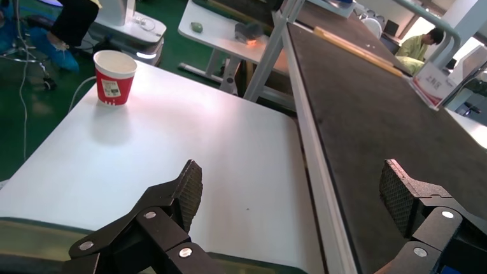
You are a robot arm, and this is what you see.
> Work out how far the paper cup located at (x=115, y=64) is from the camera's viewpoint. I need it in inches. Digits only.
23.5
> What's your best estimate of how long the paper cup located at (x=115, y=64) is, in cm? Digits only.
12.0
